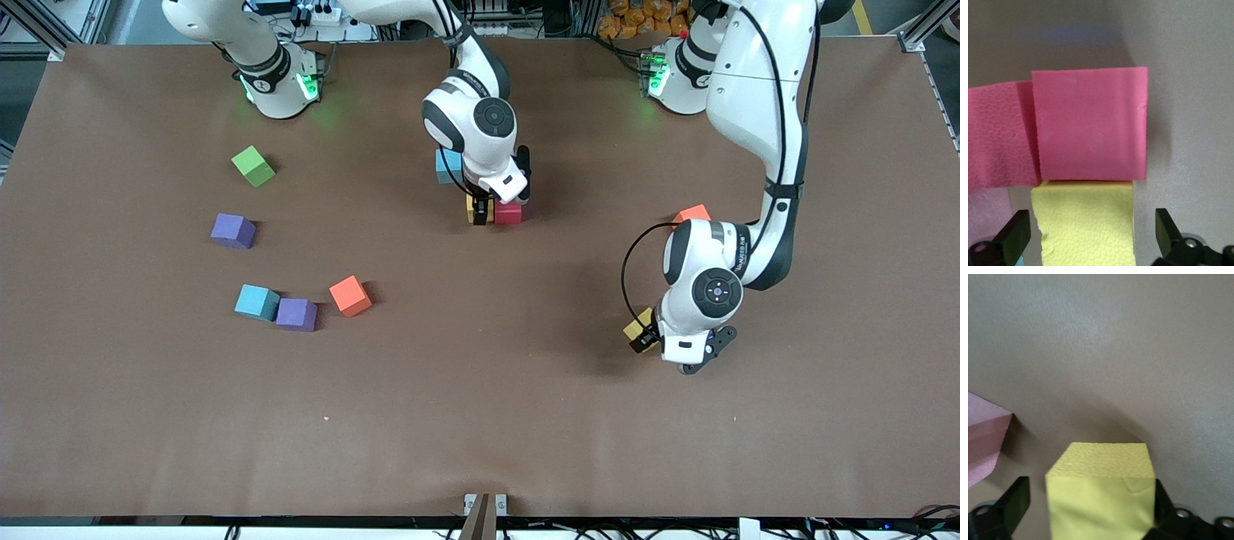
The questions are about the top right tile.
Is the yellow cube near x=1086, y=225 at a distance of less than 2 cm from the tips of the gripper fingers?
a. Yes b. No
b. No
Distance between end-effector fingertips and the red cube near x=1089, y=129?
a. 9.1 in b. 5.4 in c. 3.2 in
c. 3.2 in
